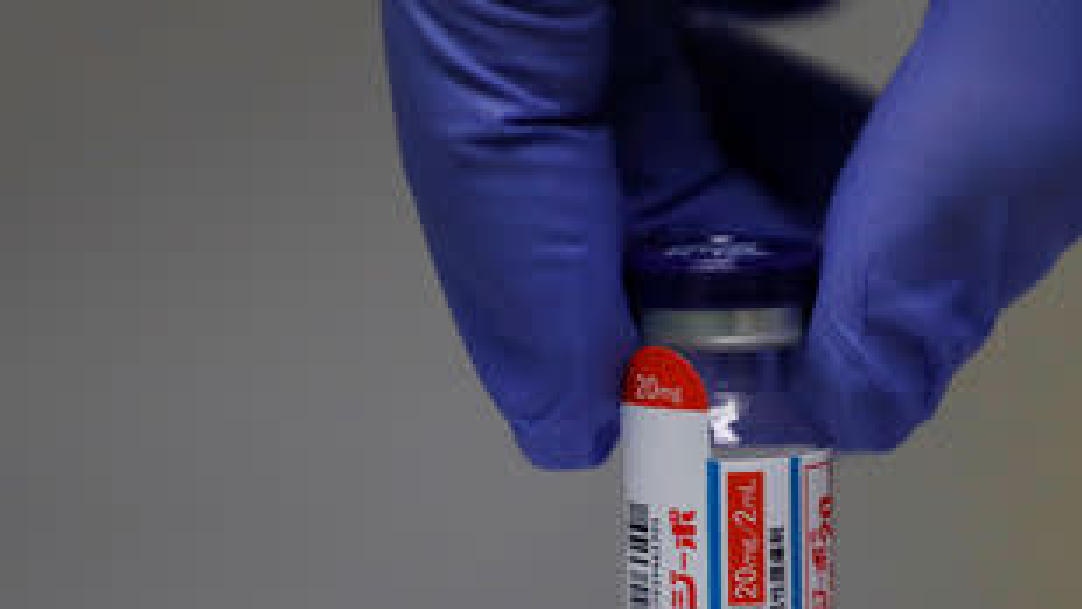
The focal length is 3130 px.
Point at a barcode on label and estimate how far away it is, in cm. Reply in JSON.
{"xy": [639, 593], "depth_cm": 25.2}
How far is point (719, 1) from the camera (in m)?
0.295
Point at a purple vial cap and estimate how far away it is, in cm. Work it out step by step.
Position in the image: (719, 271)
Opposite edges: (625, 271), (817, 271)
Size in the image = 817 − 625 = 192 px
True size ≈ 1.5 cm
Distance from the camera = focal length × true size ÷ size in the image = 3130 × 1.5 ÷ 192 = 24.5 cm
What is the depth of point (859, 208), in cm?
25.2
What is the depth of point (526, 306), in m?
0.257
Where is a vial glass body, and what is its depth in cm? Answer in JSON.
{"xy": [782, 554], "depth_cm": 25.0}
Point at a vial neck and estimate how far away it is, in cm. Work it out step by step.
Position in the image: (723, 327)
Opposite edges: (642, 327), (803, 330)
Size in the image = √((803 − 642)² + (330 − 327)²) = 161 px
True size ≈ 1.3 cm
Distance from the camera = focal length × true size ÷ size in the image = 3130 × 1.3 ÷ 161 = 25.3 cm
